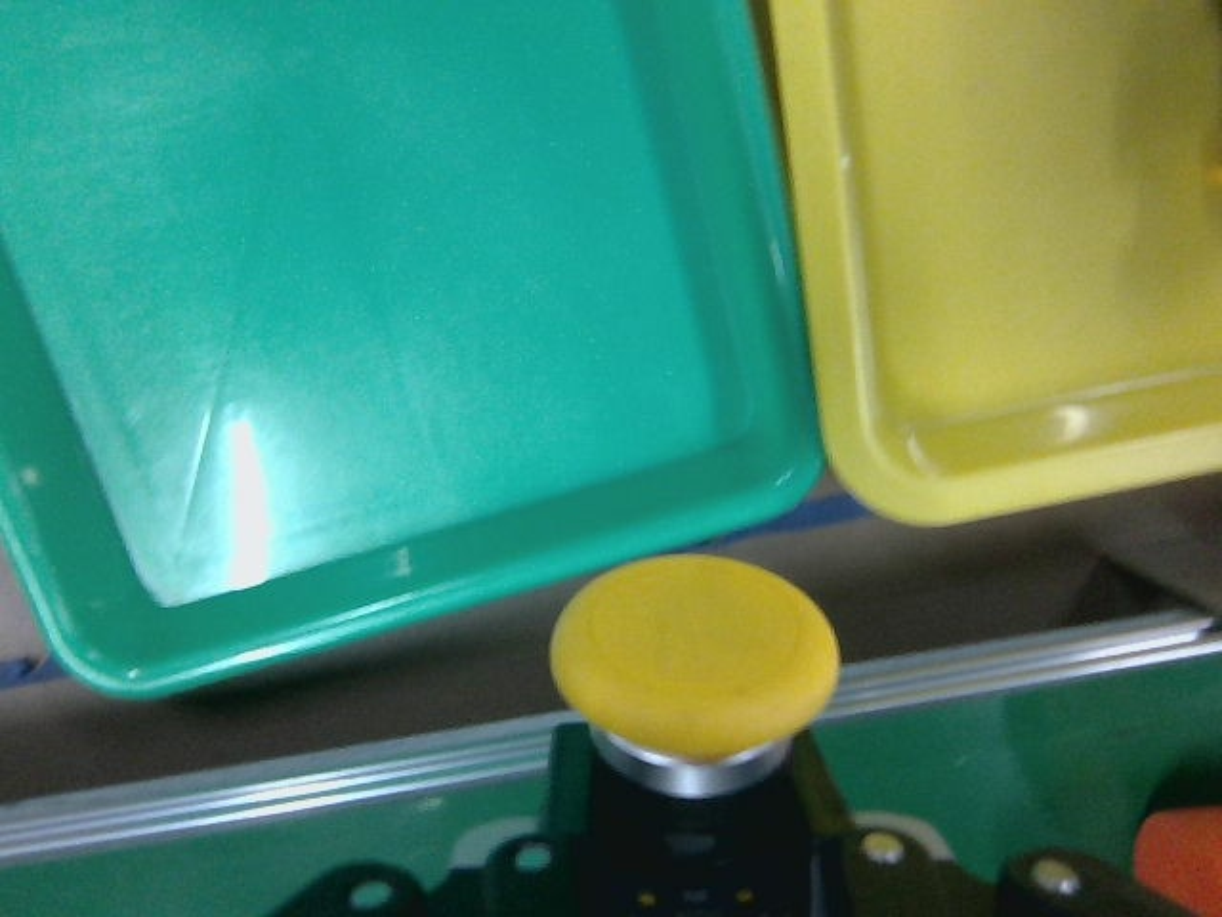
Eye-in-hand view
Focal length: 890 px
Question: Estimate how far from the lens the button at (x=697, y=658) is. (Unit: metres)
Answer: 0.129 metres

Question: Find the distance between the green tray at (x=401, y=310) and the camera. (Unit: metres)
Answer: 0.277 metres

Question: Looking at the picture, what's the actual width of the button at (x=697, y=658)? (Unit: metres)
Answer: 0.042 metres

